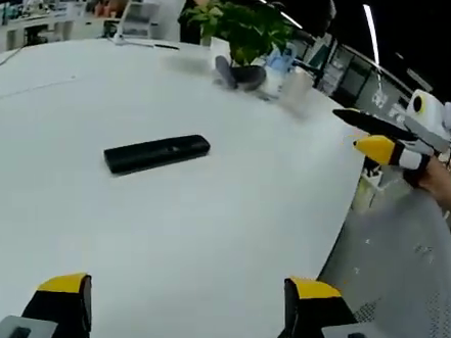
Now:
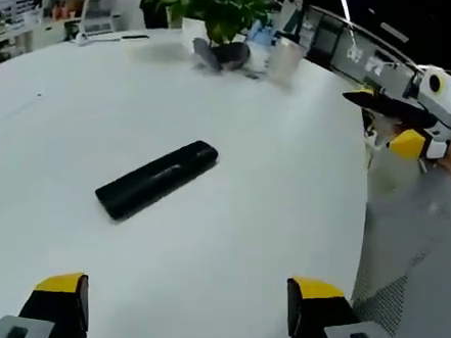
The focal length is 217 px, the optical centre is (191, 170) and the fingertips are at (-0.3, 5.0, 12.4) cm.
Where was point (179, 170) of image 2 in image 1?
[175, 151]
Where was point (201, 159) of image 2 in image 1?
[195, 149]
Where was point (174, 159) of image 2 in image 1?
[173, 143]
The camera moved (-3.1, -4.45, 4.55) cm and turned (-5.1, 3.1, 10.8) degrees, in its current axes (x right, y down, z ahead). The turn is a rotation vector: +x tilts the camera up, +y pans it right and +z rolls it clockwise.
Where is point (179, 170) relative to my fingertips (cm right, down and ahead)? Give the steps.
In image 1: (175, 151)
Lens distortion: small
Without the rotation = (175, 151) rotated by (5.1, -3.1, -10.8) degrees = (158, 136)
Parallax in y = 136 - 170 = -34 px
Pixels from centre = 136 - 170 = -34 px
Depth = (focal length * move down - pixels from centre * move ahead) / parallax = (217 * (-4.45) - (-34) * 4.55) / (-34) = (-965.65 - (-154.7)) / (-34) = -810.95 / (-34) = 23.9 cm
Right of the camera = (x - centre x) * depth / focal length = (179 - 191) * 23.9 / 217 = -1.3 cm
Down from the camera = (y - centre y) * depth / focal length = (170 - 170) * 23.9 / 217 = 0.0 cm
Offset = (right, down, depth) - fingertips = (-1.3, 0.0, 23.9) - (-0.3, 5.0, 12.4) = (-1.0, -5.0, 11.5) cm
Between the fingers? no
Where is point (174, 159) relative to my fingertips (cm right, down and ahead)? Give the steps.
In image 1: (173, 143)
Lens distortion: small
Without the rotation = (173, 143) rotated by (5.1, -3.1, -10.8) degrees = (154, 128)
Parallax in y = 128 - 159 = -31 px
Pixels from centre = 128 - 170 = -42 px
Depth = (focal length * move down - pixels from centre * move ahead) / parallax = (217 * (-4.45) - (-42) * 4.55) / (-31) = (-965.65 - (-191.1)) / (-31) = -774.55 / (-31) = 25.0 cm
Right of the camera = (x - centre x) * depth / focal length = (174 - 191) * 25.0 / 217 = -2.0 cm
Down from the camera = (y - centre y) * depth / focal length = (159 - 170) * 25.0 / 217 = -1.3 cm
Offset = (right, down, depth) - fingertips = (-2.0, -1.3, 25.0) - (-0.3, 5.0, 12.4) = (-1.7, -6.3, 12.6) cm
Between the fingers? no
